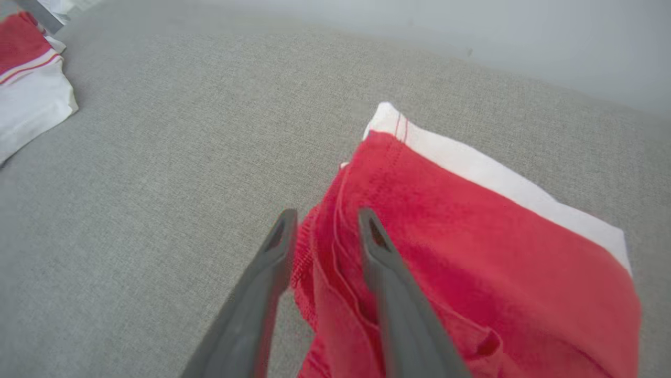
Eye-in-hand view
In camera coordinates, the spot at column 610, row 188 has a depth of 0.156 m.
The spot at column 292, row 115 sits 0.204 m from the camera.
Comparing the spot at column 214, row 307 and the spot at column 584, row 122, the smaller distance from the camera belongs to the spot at column 214, row 307.
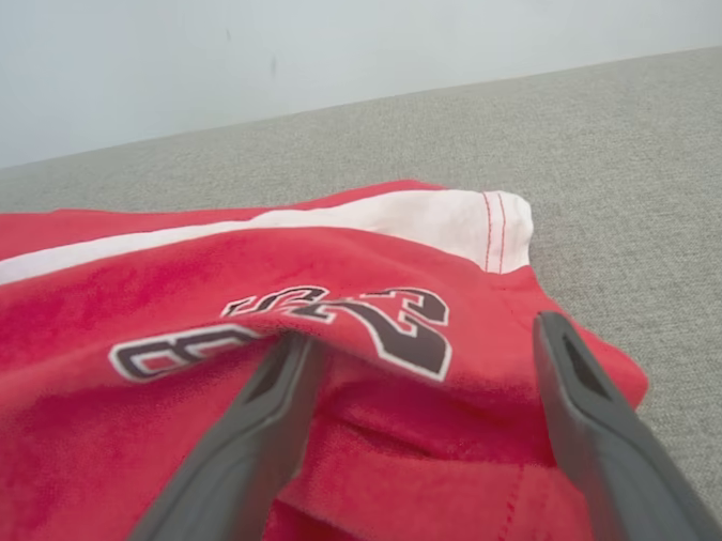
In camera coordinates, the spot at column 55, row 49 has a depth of 0.582 m.
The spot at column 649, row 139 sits 0.251 m from the camera.
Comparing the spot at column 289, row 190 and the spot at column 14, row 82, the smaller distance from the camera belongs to the spot at column 289, row 190.
